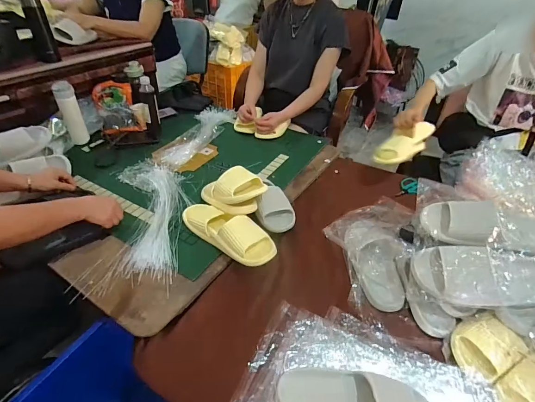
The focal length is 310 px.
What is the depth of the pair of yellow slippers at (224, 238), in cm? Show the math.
Edges: (191, 205), (273, 258)
Actual span across the line of sight ≈ 24.7 cm
Span in pixels = √((273 - 191)² + (258 - 205)²) = 98 px
Depth = focal length · actual span / span in pixels = 310 · 24.7 / 98 = 78.1 cm
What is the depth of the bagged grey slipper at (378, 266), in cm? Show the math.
Edges: (359, 221), (397, 311)
Actual span across the line of sight ≈ 23.9 cm
Span in pixels = √((397 - 359)² + (311 - 221)²) = 98 px
Depth = focal length · actual span / span in pixels = 310 · 23.9 / 98 = 75.6 cm
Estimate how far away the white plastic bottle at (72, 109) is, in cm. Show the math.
Edges: (59, 80), (82, 145)
Actual span across the line of sight ≈ 26.0 cm
Span in pixels = √((82 - 59)² + (145 - 80)²) = 69 px
Depth = focal length · actual span / span in pixels = 310 · 26.0 / 69 = 116.8 cm
